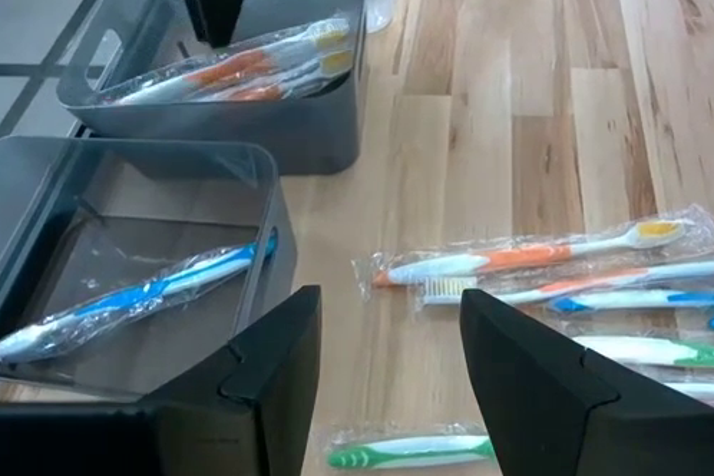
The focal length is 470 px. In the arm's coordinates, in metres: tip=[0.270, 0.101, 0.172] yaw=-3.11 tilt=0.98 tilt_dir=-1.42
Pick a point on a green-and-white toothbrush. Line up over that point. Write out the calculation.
Green-and-white toothbrush: pixel (438, 450)
Where the gripper would land: (431, 451)
Gap right in the image ≈ 0.004 m
Gap up in the image ≈ 0.000 m
Image right, in the arm's axes = (cos(yaw), sin(yaw)) = (cos(-3.11), sin(-3.11)) = (-1.000, -0.032)
Image up, in the arm's axes = (-sin(yaw), cos(yaw)) = (0.032, -1.000)
Move = gap right × image right + gap up × image up = 0.004 × (-1.000, -0.032) + 0.000 × (0.032, -1.000) = (-0.004, 0.000) m
Target = tip + move = (0.270, 0.101) + (-0.004, 0.000) = (0.266, 0.101) m
Distance to move = √((-0.004)² + 0.000²) = 0.004 m
Lined up to begin with (within 0.02 m)? 0.004 < 0.02, so yes
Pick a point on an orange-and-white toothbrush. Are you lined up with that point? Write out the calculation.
Orange-and-white toothbrush: pixel (655, 232)
Where the gripper would land: (431, 451)
Gap right in the image ≈ 0.143 m
Gap up in the image ≈ 0.112 m
Image right, in the arm's axes = (cos(yaw), sin(yaw)) = (cos(-3.11), sin(-3.11)) = (-1.000, -0.032)
Image up, in the arm's axes = (-sin(yaw), cos(yaw)) = (0.032, -1.000)
Move = gap right × image right + gap up × image up = 0.143 × (-1.000, -0.032) + 0.112 × (0.032, -1.000) = (-0.139, -0.117) m
Target = tip + move = (0.270, 0.101) + (-0.139, -0.117) = (0.131, -0.016) m
Distance to move = √((-0.139)² + (-0.117)²) = 0.182 m
Lined up (within 0.02 m)? 0.182 ≥ 0.02, so no
